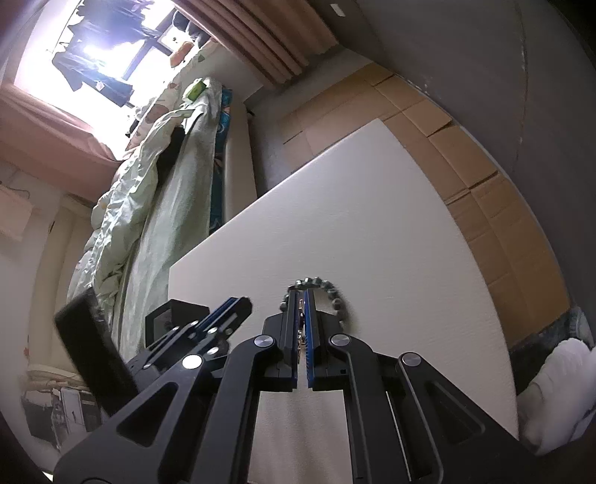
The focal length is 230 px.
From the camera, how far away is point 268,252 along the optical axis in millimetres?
254

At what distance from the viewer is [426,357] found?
0.124 meters

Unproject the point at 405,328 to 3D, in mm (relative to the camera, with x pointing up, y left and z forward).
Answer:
(-64, -76, 142)

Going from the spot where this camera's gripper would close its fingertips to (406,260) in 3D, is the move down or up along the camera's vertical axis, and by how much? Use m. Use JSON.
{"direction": "up", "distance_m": 0.020}

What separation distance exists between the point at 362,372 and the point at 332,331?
28 mm

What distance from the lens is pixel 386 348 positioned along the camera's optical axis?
145 mm

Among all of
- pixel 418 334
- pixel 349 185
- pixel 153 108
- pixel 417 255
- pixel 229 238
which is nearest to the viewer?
pixel 418 334

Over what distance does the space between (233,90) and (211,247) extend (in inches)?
59.59

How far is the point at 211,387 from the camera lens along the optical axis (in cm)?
6.4

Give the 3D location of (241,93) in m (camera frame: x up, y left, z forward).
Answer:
(1.055, 0.408, 1.380)

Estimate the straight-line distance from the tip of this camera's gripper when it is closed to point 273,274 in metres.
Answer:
0.113

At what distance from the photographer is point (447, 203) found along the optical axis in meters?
0.538

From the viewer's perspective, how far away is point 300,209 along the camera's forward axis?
0.805 feet

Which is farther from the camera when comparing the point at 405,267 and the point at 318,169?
the point at 318,169

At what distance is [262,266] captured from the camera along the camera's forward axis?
0.824 ft

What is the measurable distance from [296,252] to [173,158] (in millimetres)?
699

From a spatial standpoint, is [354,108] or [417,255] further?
[354,108]

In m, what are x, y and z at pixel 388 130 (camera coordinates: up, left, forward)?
(0.113, -0.093, 0.206)

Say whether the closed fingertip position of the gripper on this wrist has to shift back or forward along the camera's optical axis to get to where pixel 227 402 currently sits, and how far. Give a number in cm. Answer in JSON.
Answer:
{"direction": "back", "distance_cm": 8.1}

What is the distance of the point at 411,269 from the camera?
154 mm

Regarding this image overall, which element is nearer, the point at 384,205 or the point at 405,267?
the point at 405,267

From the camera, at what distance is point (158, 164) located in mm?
655

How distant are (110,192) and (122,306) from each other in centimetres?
97.8

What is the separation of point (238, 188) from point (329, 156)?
1.998ft

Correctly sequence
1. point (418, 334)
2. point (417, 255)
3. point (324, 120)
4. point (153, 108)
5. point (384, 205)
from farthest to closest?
point (153, 108), point (324, 120), point (384, 205), point (417, 255), point (418, 334)

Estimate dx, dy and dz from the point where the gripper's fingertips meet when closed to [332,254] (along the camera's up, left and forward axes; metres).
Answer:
(0.023, -0.030, 0.074)

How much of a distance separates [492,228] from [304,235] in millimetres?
538
